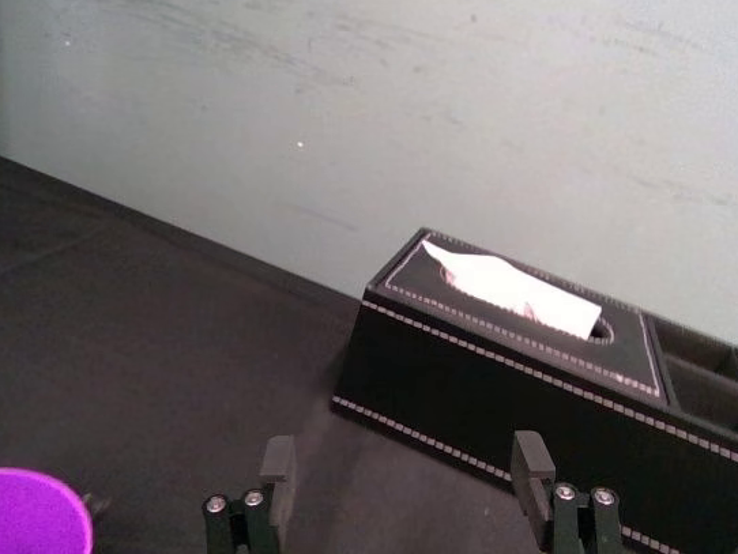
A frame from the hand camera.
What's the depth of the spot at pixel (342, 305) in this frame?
The camera is 47.0 cm from the spot at pixel (342, 305).

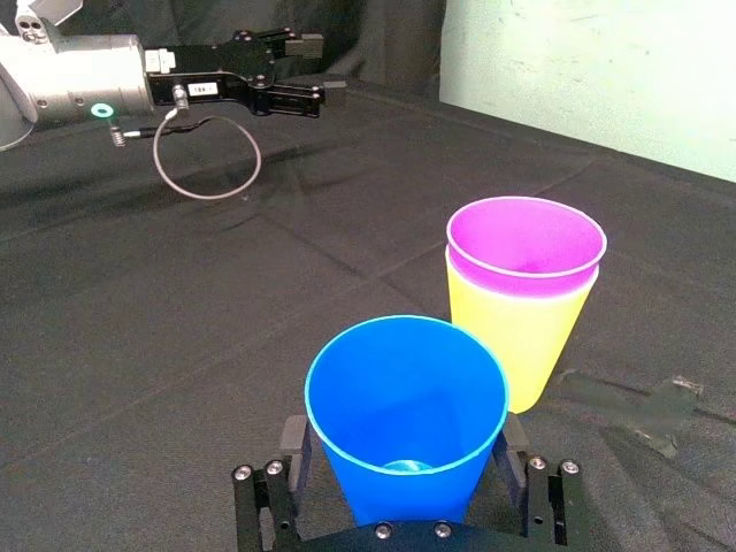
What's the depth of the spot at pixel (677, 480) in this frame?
The camera is 19.7 cm from the spot at pixel (677, 480).

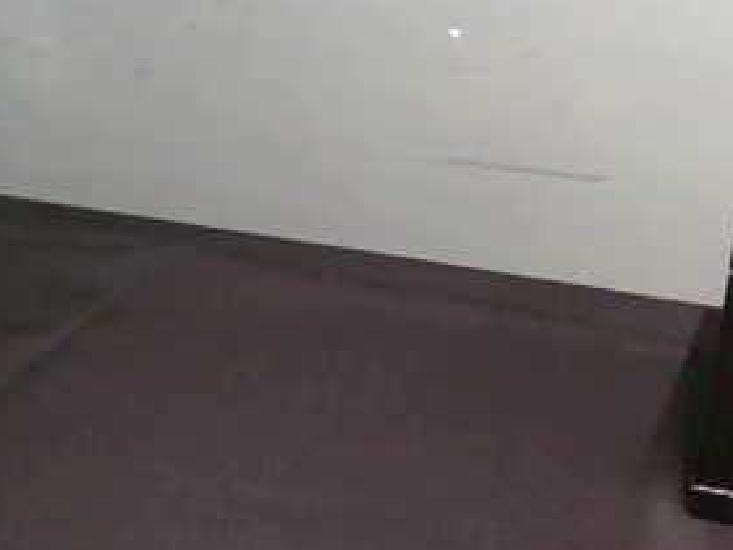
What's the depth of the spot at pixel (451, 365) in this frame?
The camera is 40.7 cm from the spot at pixel (451, 365).

